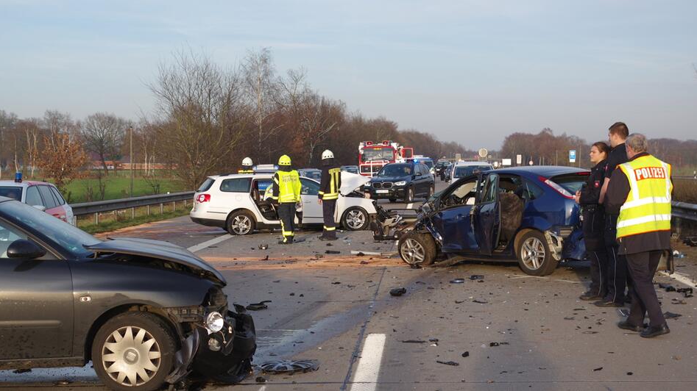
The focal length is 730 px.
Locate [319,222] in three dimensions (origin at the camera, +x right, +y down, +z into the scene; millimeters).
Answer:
(-749, 683, 18578)

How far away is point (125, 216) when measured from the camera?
2559cm

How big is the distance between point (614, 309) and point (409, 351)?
9.97 ft

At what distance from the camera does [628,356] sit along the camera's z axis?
6.34m

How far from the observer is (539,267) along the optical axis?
10.4 meters

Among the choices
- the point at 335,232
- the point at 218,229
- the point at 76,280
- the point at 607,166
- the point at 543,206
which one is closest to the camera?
the point at 76,280

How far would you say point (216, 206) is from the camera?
18420 mm

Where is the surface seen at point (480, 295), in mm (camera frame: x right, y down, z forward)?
(1716, 1292, 9470)

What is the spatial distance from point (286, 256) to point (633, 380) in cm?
920

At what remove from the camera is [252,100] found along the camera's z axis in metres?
51.2

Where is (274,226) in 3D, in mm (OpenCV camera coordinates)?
(-1882, 773, 18499)

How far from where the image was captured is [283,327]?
7820mm

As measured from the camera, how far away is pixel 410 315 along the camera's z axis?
27.2ft

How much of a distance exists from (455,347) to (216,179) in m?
12.9

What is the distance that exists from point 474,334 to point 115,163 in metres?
71.3

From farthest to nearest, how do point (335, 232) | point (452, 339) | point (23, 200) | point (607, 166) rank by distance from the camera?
point (335, 232)
point (23, 200)
point (607, 166)
point (452, 339)

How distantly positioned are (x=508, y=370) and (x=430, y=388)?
0.81 m

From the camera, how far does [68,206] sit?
46.3 ft

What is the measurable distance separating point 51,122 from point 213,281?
71.4 metres

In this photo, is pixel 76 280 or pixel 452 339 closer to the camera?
pixel 76 280

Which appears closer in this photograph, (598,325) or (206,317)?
(206,317)

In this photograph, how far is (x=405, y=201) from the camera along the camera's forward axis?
3144cm

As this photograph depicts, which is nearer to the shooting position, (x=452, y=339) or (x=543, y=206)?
(x=452, y=339)
